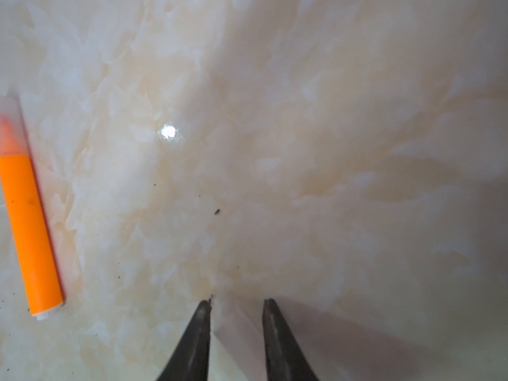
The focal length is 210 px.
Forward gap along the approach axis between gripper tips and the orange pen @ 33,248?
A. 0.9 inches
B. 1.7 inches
B. 1.7 inches
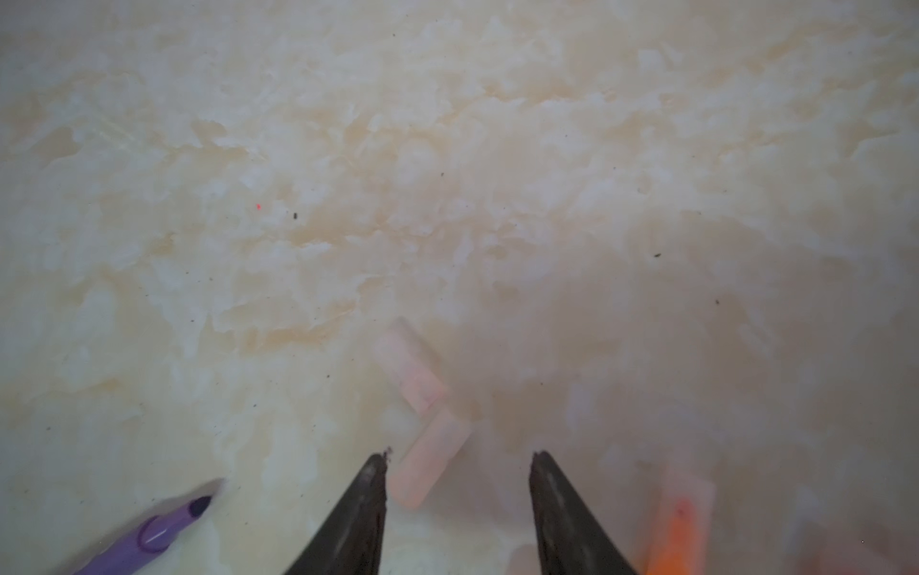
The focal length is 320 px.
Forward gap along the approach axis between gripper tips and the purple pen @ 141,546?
0.5 inches
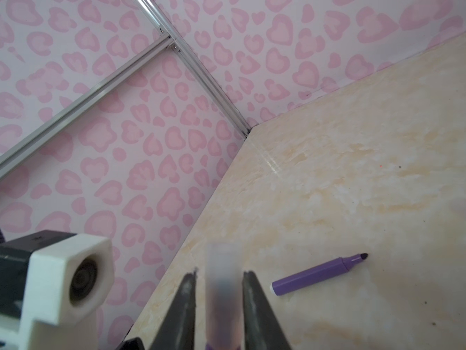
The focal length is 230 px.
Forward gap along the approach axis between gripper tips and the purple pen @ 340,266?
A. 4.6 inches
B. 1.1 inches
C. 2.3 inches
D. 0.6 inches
A. 4.6 inches
